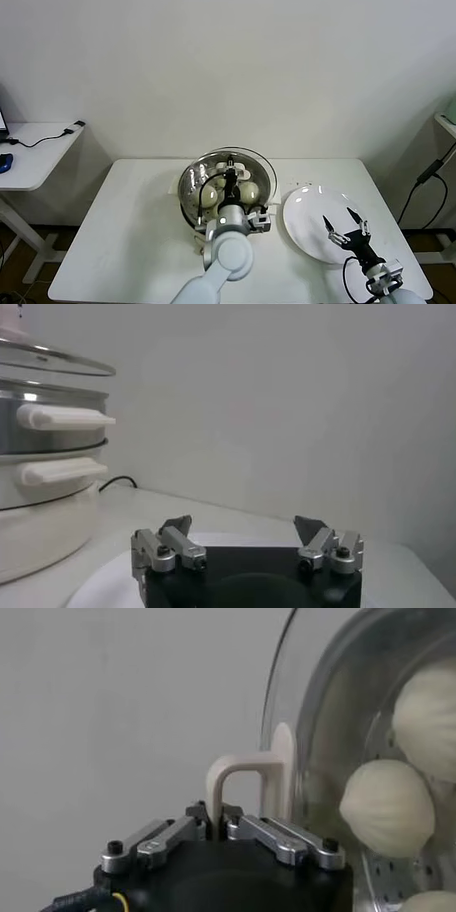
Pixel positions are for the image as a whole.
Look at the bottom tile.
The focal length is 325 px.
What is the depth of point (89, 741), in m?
0.510
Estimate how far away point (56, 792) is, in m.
0.522
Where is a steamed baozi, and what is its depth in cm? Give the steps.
Pixel: (387, 808)
Opposite edges: (359, 840), (421, 778)
Span in pixels = sqrt((421 - 359)**2 + (840 - 778)**2) = 88 px
Real span ~ 6.8 cm
Distance from the camera = focal length * real span / span in pixels = 325 * 6.8 / 88 = 25.1 cm
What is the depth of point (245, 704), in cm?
50.4
